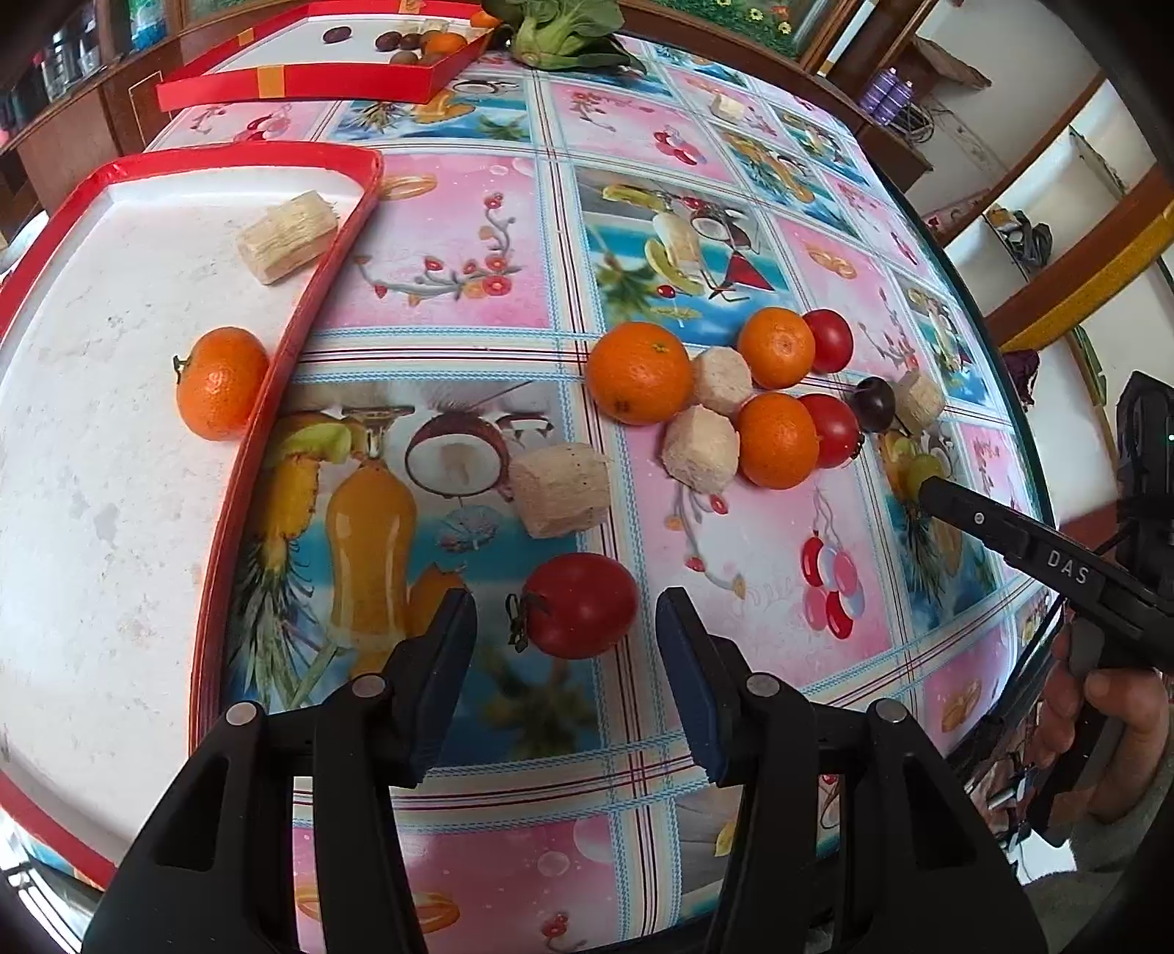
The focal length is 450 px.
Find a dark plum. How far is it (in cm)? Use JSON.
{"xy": [874, 402], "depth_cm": 18.2}
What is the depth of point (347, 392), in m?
0.14
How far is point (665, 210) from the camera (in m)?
0.22
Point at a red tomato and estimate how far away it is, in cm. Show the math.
Position in the image: (579, 605)
Edge pixels: (519, 606), (638, 606)
Size in pixels = 638 − 519 = 119 px
Actual size ≈ 3.2 cm
Distance from the camera = focal length × actual size ÷ size in pixels = 450 × 3.2 ÷ 119 = 12.1 cm
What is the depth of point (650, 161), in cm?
23.6
